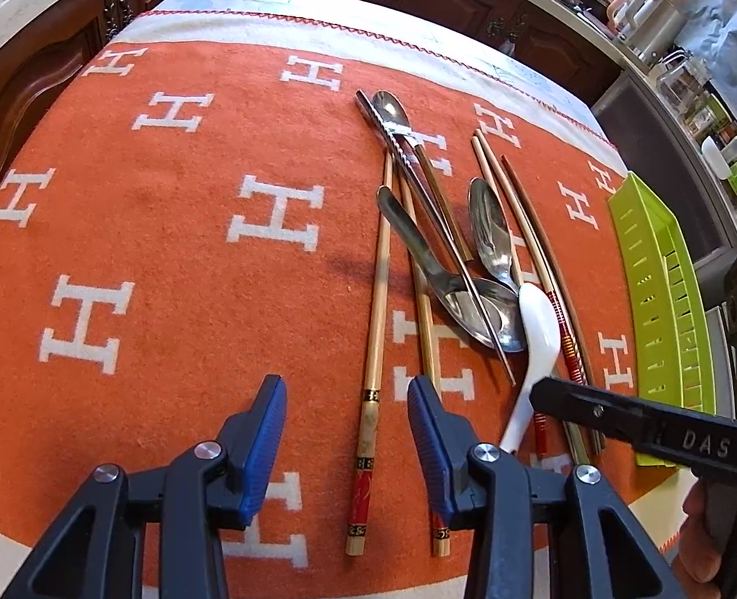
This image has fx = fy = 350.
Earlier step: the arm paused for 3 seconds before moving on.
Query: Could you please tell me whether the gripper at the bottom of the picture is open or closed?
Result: It is open.
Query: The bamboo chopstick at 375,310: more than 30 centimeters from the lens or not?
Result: Nope.
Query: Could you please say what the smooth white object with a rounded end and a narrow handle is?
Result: A white spoon.
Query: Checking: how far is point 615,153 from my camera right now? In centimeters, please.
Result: From the lens, point 615,153 is about 40.6 centimeters away.
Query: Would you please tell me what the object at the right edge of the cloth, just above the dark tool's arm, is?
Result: It is a green plastic basket with slots in its sides.
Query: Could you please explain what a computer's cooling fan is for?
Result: A cooling fan moves air through the computer to keep its parts from overheating.
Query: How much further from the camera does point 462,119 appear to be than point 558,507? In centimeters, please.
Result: The distance from the camera to point 462,119 exceeds that to point 558,507 by 20.5 centimeters.
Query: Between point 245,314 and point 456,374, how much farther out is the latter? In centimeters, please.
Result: Relative to the camera, point 456,374 is deeper than point 245,314 by 2.3 centimeters.
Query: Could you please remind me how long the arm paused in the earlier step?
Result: The arm paused for 3 seconds.
